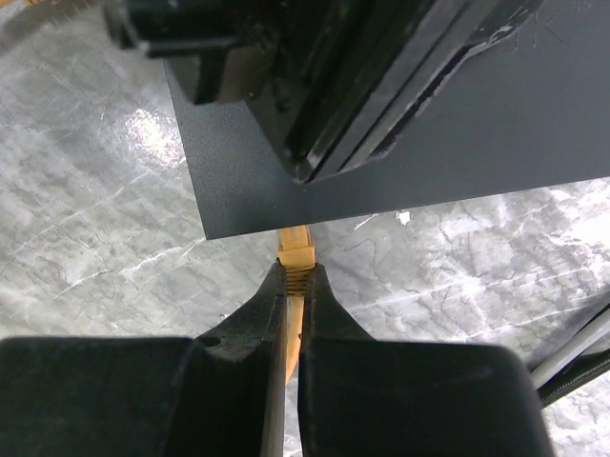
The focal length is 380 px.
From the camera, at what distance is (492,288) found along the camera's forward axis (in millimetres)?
164

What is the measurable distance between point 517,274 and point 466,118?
80 mm

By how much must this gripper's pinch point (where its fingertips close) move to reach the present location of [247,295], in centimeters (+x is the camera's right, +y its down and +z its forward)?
(-2.2, 1.0, 0.7)

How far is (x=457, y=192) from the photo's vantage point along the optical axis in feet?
0.430

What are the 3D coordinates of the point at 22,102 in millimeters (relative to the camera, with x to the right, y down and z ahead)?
(-100, -43, 129)

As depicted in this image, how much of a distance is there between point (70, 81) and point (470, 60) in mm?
134

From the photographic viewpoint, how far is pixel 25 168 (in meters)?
0.135

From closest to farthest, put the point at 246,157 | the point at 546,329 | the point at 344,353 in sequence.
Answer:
the point at 344,353
the point at 246,157
the point at 546,329

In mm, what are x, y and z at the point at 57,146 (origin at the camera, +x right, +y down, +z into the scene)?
(-92, -29, 134)

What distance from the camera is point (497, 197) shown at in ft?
0.498

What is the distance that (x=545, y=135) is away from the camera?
125mm

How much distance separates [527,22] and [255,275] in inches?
5.05

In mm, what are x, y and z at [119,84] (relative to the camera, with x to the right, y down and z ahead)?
(-67, -49, 129)

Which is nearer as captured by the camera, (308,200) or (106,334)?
(308,200)

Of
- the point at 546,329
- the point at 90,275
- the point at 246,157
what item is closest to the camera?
the point at 246,157

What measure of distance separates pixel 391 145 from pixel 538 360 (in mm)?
167

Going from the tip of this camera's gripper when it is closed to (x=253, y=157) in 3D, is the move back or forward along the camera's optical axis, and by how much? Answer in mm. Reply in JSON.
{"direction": "back", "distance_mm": 25}

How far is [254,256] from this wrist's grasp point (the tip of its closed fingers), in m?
0.019

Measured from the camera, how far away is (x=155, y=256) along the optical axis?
0.149m

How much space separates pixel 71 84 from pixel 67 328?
9.8cm

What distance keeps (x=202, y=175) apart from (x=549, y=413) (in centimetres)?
20.3

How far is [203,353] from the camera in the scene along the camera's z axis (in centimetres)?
4.0

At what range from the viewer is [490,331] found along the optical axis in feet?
0.560

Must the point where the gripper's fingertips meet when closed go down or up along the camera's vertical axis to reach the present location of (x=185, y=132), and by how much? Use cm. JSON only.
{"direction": "up", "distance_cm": 4.9}

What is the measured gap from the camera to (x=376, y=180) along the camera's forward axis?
0.127 metres

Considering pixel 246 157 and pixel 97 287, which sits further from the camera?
pixel 97 287

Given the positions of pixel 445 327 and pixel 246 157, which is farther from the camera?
pixel 445 327
